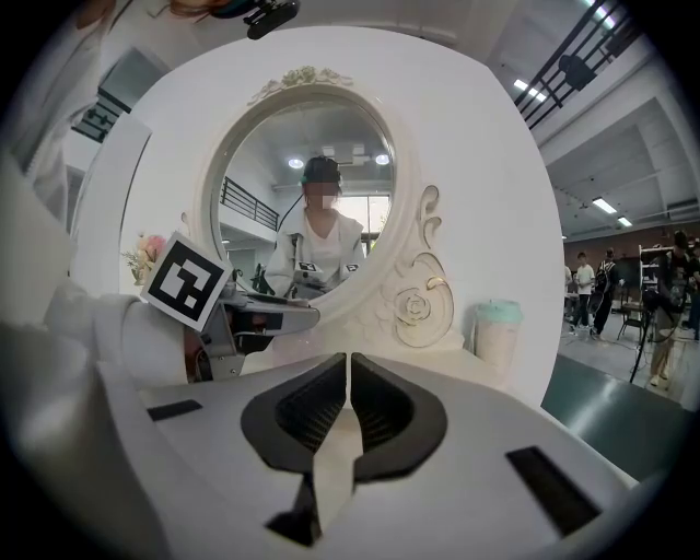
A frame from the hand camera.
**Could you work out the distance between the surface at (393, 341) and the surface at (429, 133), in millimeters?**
444 millimeters

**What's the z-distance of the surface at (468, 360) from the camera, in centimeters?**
About 25.9 centimeters.

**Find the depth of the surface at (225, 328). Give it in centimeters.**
12.0 centimeters.

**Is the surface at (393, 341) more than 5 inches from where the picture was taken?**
Yes.

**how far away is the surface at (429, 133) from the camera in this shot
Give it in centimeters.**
Roughly 27.6 centimeters from the viewpoint.

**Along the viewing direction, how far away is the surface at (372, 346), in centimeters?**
That's 29.1 centimeters.

